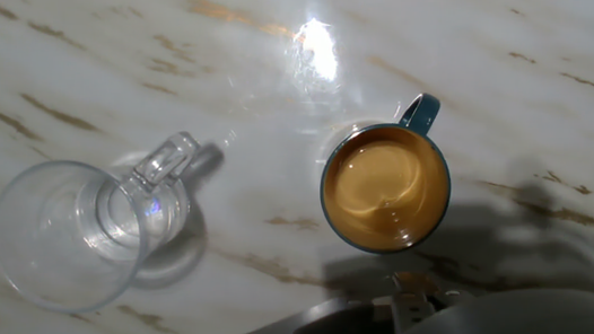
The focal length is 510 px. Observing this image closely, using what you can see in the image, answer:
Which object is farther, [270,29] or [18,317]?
[18,317]

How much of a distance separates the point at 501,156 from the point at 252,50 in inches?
8.74

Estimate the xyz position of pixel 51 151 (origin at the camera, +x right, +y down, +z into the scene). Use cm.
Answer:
(-20.4, -1.3, 43.9)

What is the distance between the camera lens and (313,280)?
43.3cm

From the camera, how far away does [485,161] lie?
41.3cm

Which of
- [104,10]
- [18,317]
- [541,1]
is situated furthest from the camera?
[18,317]

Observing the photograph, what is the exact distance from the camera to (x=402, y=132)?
0.343 meters

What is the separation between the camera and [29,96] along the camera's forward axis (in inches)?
17.19

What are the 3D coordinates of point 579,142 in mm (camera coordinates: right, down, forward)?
(230, -20, 405)

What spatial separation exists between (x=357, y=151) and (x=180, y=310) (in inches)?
8.00

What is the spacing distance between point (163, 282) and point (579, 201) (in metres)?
0.354

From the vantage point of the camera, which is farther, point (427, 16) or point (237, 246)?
point (237, 246)

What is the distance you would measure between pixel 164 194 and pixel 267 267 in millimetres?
106

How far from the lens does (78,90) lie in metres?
0.433

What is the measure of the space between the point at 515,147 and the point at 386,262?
5.61 inches

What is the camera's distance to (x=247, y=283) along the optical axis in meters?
0.437

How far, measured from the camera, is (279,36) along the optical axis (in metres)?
0.416

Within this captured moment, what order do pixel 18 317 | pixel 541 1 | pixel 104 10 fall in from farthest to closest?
1. pixel 18 317
2. pixel 104 10
3. pixel 541 1

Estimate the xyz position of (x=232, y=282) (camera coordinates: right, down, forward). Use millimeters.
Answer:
(-55, 98, 438)

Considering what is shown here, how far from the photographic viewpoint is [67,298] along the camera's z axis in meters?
0.357

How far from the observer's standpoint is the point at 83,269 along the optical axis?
437 mm

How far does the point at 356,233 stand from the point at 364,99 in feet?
0.388
